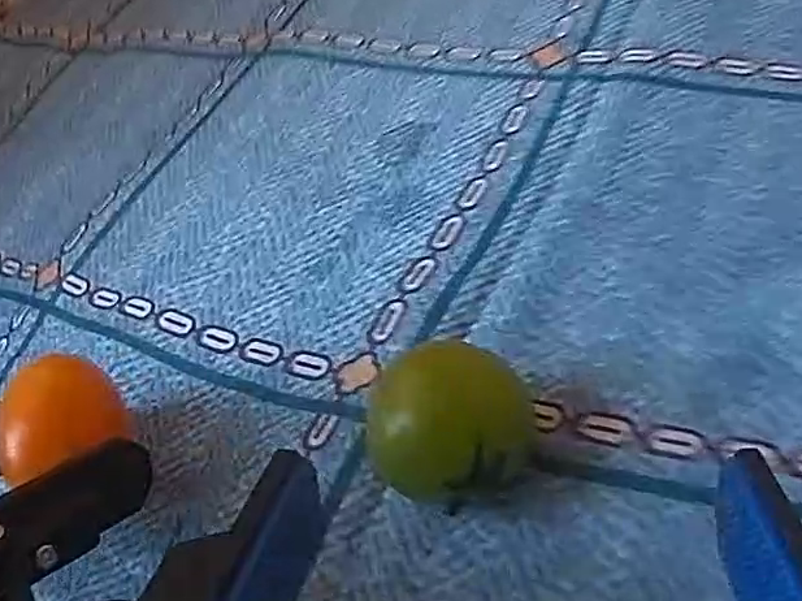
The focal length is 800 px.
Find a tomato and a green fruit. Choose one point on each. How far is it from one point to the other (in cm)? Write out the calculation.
Tomato: pixel (60, 407), depth ≈ 16.2 cm
Green fruit: pixel (450, 413), depth ≈ 15.2 cm
Difference across the image ≈ 9.3 cm
Depth difference = 16.2 - 15.2 = 1.0 cm
Distance = √(difference across the image² + depth difference²) = √(9.3² + 1.0²) = 9.4 cm
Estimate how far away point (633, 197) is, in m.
0.217
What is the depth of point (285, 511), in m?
0.102
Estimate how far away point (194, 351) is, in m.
0.211
